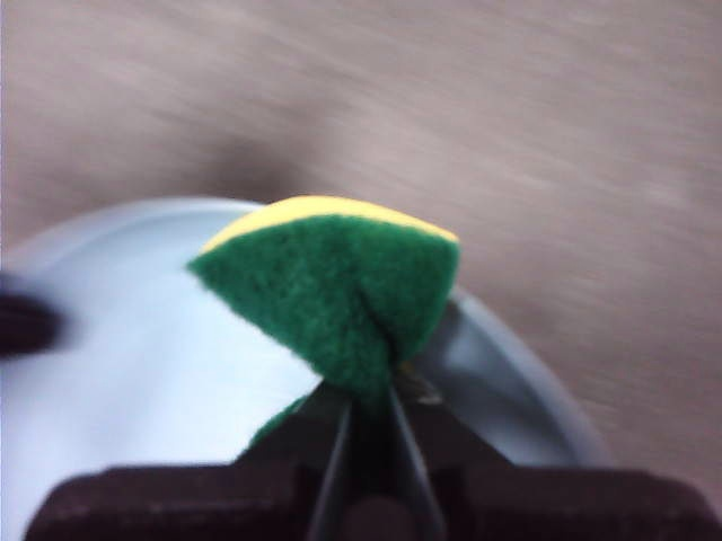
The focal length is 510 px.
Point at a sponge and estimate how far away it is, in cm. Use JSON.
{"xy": [342, 278], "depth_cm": 11.1}
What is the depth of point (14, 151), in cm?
33.9
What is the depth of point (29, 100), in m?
0.356
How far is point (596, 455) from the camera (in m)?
0.243
